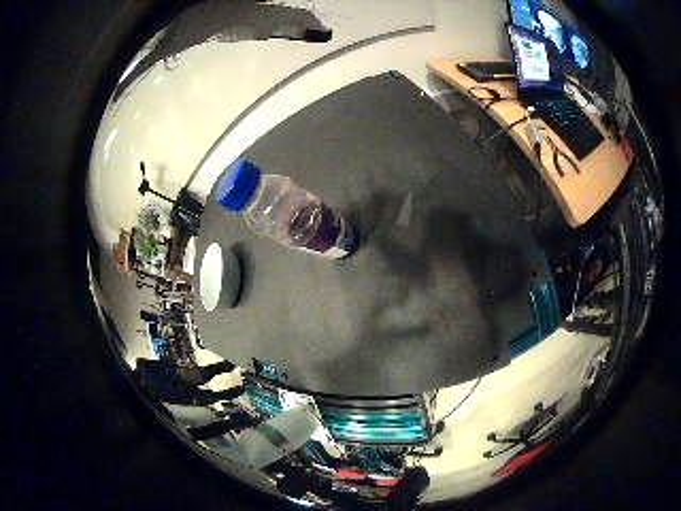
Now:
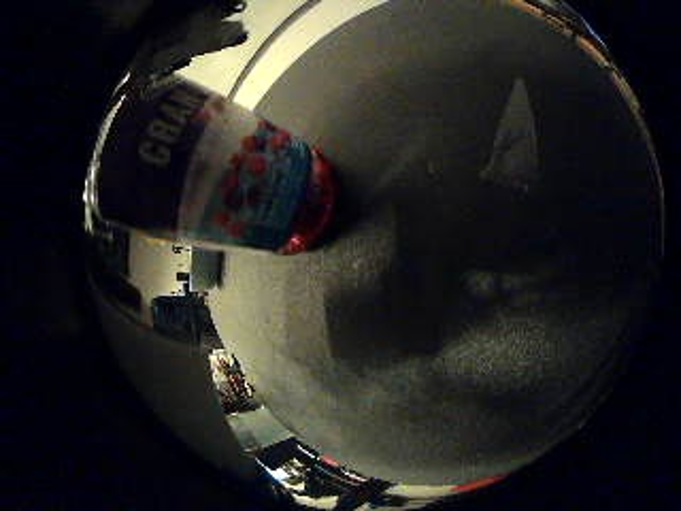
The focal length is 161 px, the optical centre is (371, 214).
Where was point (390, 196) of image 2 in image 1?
[375, 232]
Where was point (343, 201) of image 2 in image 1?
[358, 235]
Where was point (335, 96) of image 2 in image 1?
[342, 187]
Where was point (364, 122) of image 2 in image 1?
[361, 206]
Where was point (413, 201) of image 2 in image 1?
[382, 233]
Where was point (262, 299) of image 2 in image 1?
[313, 288]
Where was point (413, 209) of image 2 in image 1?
[382, 235]
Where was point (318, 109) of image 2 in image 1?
[332, 192]
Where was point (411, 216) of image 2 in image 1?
[381, 237]
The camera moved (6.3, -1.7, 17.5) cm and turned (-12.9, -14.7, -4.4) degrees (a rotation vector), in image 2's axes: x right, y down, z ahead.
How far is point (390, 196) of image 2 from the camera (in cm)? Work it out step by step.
In image 1: (375, 232)
Lens distortion: small
With the camera's turn undone = (375, 232) rotated by (12.9, 14.7, 4.4) degrees = (418, 197)
Disparity in x = 418 − 390 = 28 px
Pixels from centre = 418 − 371 = 47 px
Depth = (focal length × move right − pixels from centre × move ahead) / disparity = (161 × 6.3 − 47 × 17.5) / 28 = (1014.3 − 822.5) / 28 = 191.8 / 28 = 6.9 cm
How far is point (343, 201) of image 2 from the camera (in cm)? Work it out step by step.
In image 1: (358, 235)
Lens distortion: small
With the camera's turn undone = (358, 235) rotated by (12.9, 14.7, 4.4) degrees = (400, 199)
Disparity in x = 400 − 343 = 57 px
Pixels from centre = 400 − 371 = 29 px
Depth = (focal length × move right − pixels from centre × move ahead) / disparity = (161 × 6.3 − 29 × 17.5) / 57 = (1014.3 − 507.5) / 57 = 506.8 / 57 = 8.9 cm
